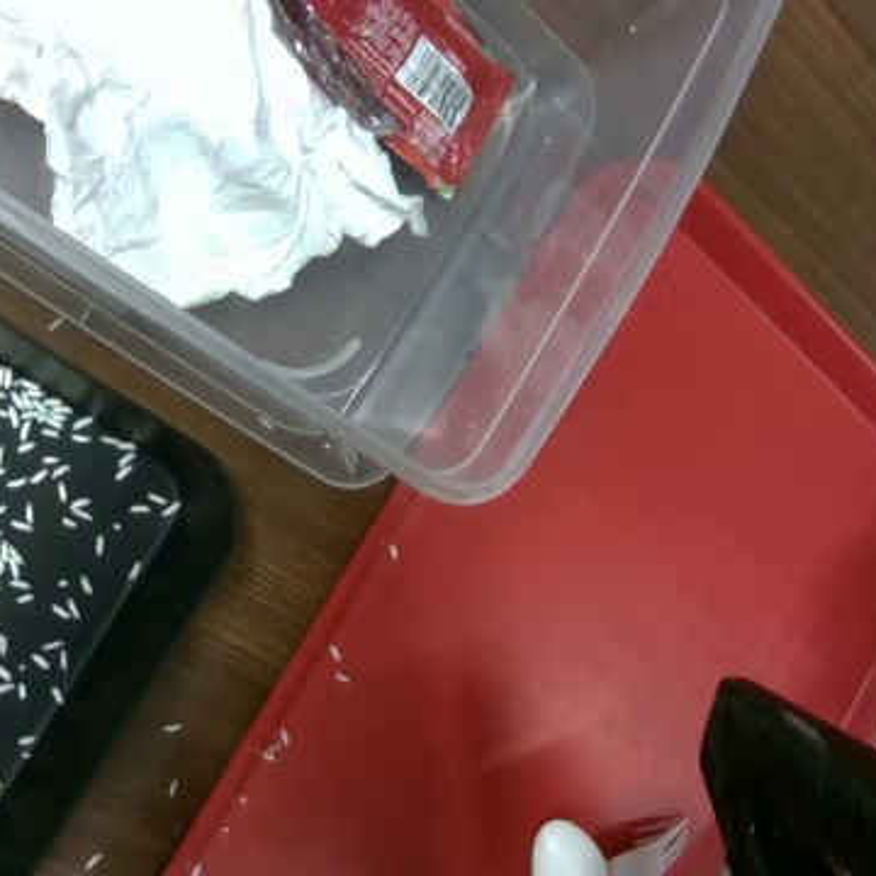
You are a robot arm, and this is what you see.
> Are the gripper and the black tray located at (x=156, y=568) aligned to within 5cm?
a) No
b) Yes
a
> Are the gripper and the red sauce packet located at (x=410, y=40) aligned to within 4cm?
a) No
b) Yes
a
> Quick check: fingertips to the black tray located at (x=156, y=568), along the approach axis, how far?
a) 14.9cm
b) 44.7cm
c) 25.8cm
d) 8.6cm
a
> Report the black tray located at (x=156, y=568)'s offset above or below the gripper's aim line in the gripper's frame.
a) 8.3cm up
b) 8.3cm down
b
